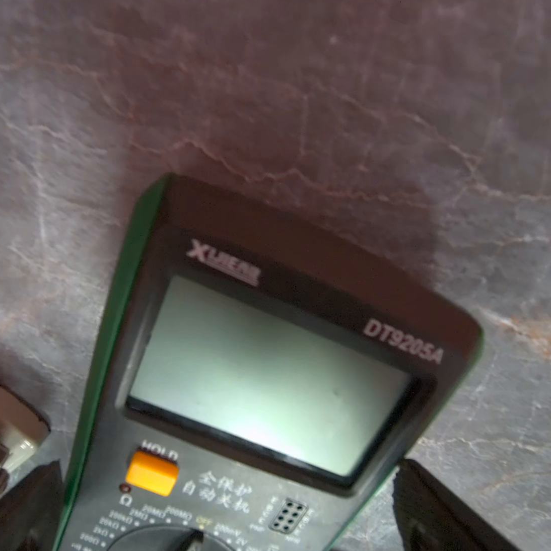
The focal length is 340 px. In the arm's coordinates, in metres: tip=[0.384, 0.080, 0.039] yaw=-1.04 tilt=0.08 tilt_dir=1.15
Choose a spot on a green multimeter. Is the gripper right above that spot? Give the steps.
Green multimeter: at (280, 362)
Going straight down, the gripper lands at: (225, 478)
Gap right in the picture ≈ 0.012 m
Gap up in the picture ≈ 0.039 m
Picture right, in the arm's axes = (cos(yaw), sin(yaw)) = (cos(-1.04), sin(-1.04)) = (0.506, -0.862)
Picture up, in the arm's axes = (-sin(yaw), cos(yaw)) = (0.862, 0.506)
Move = gap right × picture right + gap up × picture up = 0.012 × (0.506, -0.862) + 0.039 × (0.862, 0.506) = (0.040, 0.009) m
Target = tip + move = (0.384, 0.080) + (0.040, 0.009) = (0.424, 0.089) m
Distance to move = √(0.040² + 0.009²) = 0.041 m
Lined up (within 0.02 m)? 0.041 ≥ 0.02, so no
